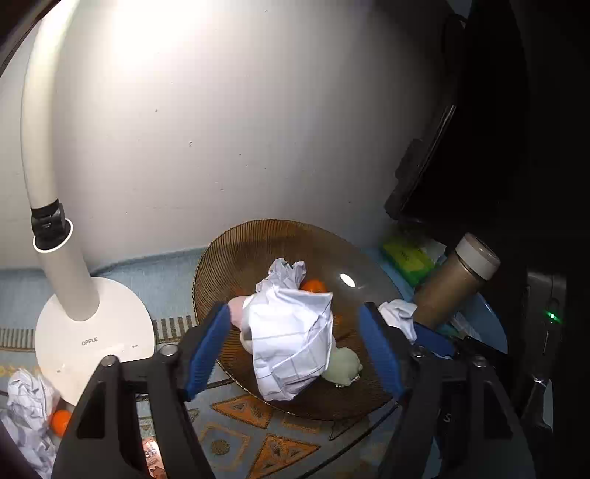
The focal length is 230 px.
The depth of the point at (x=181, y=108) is sixteen centimetres.
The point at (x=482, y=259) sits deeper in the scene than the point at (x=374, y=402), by four centimetres.
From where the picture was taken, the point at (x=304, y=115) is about twenty-three centimetres away.
